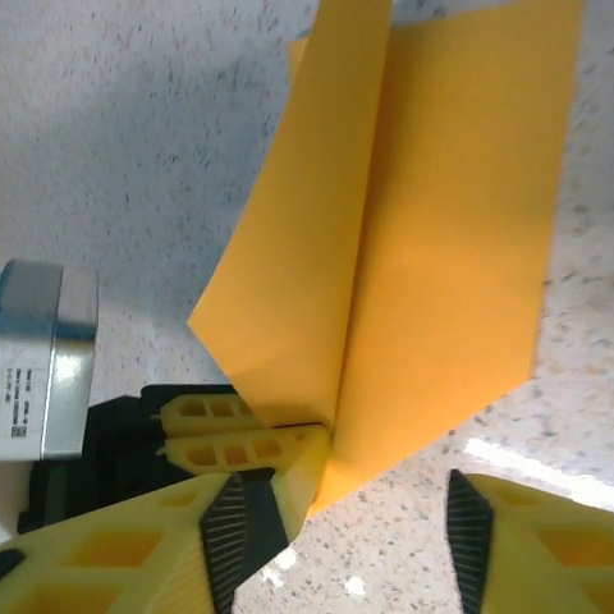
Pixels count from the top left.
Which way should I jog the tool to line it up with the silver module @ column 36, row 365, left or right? left
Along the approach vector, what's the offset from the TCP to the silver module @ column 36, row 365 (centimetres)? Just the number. 3.1
